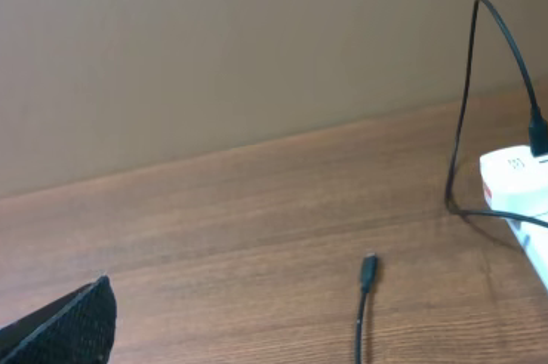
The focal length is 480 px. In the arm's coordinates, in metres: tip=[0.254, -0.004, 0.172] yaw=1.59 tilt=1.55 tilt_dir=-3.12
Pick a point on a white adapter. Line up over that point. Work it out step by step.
White adapter: pixel (533, 185)
Going straight down, the gripper lands: below the image
Gap right in the image ≈ 0.101 m
Gap up in the image ≈ 0.215 m
Image right, in the arm's axes = (cos(yaw), sin(yaw)) = (cos(1.59), sin(1.59)) = (-0.019, 1.000)
Image up, in the arm's axes = (-sin(yaw), cos(yaw)) = (-1.000, -0.019)
Move = gap right × image right + gap up × image up = 0.101 × (-0.019, 1.000) + 0.215 × (-1.000, -0.019) = (-0.217, 0.097) m
New position = tip + move = (0.254, -0.004) + (-0.217, 0.097) = (0.037, 0.093) m
Distance to move = √((-0.217)² + 0.097²) = 0.238 m
Lined up to begin with (within 0.02 m)? 0.238 ≥ 0.02, so no
